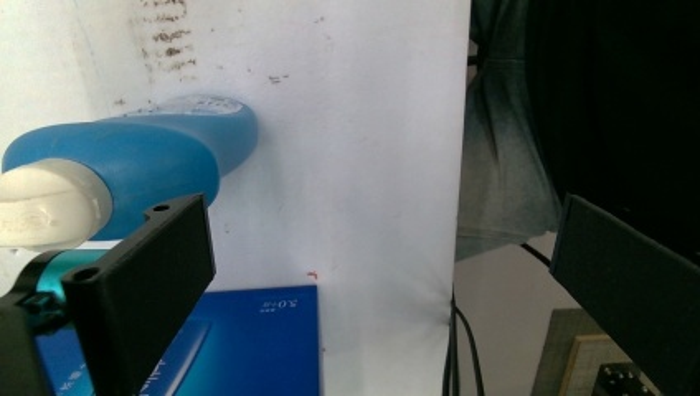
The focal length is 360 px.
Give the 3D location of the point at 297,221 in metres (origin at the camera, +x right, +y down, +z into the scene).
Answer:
(-0.049, 0.022, 0.340)

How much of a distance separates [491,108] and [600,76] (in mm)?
120

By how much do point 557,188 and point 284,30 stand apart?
0.360 meters

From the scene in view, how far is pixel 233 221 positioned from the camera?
1.095 feet

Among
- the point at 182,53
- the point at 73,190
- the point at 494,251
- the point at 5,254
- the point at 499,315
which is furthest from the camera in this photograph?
the point at 499,315

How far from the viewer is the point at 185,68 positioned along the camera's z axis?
28.6 cm

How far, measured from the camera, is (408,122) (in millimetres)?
318

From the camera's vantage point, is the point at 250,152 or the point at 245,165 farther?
the point at 245,165

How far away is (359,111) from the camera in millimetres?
311

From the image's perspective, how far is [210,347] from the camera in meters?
0.282

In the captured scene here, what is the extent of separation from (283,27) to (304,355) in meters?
0.257

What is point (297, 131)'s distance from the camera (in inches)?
12.27

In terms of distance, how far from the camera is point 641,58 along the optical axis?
11.71 inches

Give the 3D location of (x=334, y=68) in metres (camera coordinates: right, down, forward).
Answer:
(-0.013, -0.108, 0.297)

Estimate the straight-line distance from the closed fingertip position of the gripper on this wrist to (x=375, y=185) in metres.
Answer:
0.225

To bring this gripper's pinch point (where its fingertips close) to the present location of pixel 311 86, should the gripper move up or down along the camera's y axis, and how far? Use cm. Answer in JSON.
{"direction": "up", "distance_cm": 9.5}

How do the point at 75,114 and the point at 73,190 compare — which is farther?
the point at 75,114

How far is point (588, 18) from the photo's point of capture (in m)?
0.334

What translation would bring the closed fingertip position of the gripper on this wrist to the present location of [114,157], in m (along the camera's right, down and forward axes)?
(-0.101, -0.018, 0.027)

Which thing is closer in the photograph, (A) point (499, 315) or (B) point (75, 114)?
(B) point (75, 114)

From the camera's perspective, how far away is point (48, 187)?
4.66 inches

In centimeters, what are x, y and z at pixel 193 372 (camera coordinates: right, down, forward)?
(-11.4, 12.6, 25.9)

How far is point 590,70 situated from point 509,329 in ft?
3.863

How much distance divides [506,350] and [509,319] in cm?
14.9

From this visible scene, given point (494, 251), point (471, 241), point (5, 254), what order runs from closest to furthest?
1. point (5, 254)
2. point (471, 241)
3. point (494, 251)

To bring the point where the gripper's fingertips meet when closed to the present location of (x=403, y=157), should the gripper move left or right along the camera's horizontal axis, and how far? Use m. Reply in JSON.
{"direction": "right", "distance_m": 0.039}

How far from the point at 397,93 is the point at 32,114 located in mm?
298
